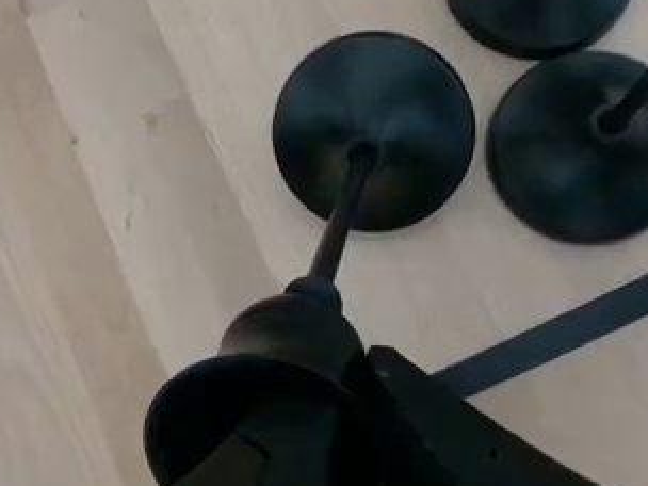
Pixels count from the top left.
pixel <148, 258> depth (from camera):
41cm
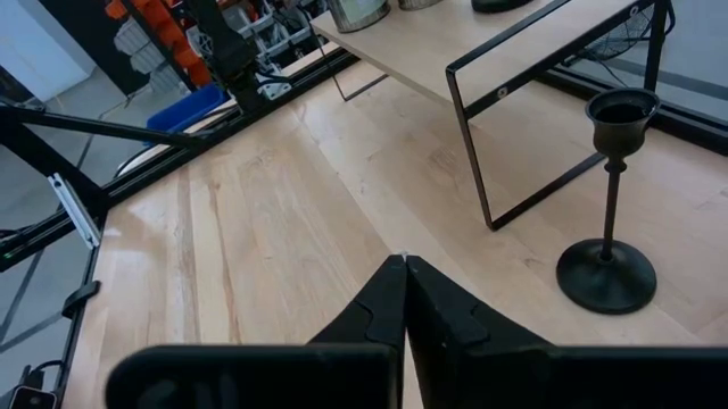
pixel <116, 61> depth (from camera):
432cm
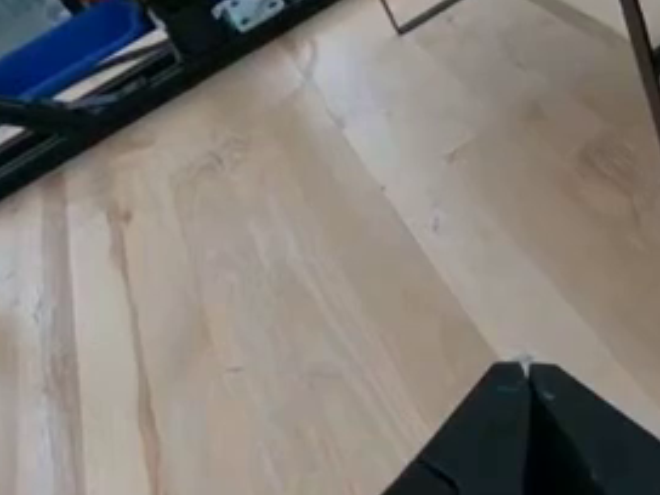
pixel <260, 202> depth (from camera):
60cm
